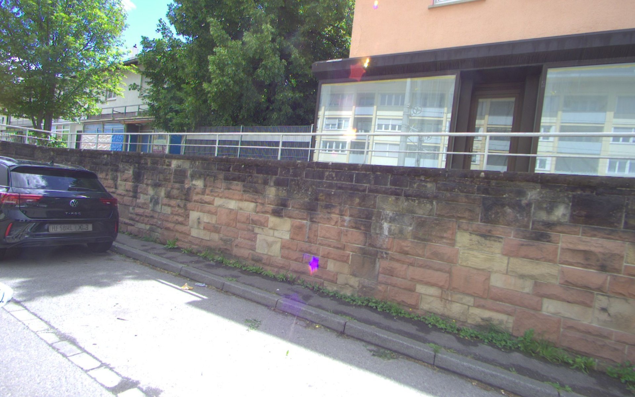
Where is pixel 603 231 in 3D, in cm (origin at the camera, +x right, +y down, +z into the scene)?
(282, 23, 323)

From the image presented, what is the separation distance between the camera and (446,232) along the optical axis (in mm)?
3968

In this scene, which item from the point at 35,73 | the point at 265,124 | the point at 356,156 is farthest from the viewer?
the point at 35,73

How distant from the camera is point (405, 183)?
420 centimetres

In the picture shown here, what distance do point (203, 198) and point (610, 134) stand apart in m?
5.95

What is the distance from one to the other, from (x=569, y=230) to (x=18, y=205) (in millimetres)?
7054

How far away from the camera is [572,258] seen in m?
3.34

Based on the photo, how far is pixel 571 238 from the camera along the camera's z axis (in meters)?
3.36

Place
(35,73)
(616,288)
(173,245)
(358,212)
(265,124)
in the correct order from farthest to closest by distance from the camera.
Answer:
1. (35,73)
2. (265,124)
3. (173,245)
4. (358,212)
5. (616,288)

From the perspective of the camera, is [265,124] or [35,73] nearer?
[265,124]

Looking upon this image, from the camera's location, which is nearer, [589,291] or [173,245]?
[589,291]

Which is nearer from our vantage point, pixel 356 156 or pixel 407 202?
pixel 407 202

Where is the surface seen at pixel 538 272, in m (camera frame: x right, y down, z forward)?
(2.35, 0.67, 3.50)

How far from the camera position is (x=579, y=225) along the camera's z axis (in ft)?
10.8

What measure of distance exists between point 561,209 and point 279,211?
367 centimetres

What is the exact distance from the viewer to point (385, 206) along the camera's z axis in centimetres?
438

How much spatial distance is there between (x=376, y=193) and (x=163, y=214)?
4761mm

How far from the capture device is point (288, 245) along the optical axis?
514 centimetres

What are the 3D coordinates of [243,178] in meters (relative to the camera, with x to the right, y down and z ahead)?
(-1.31, -0.48, 5.68)

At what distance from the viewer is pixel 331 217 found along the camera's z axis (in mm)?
4779

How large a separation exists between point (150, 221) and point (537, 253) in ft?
23.0

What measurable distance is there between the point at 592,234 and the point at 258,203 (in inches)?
173

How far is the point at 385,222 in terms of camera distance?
4.41 m
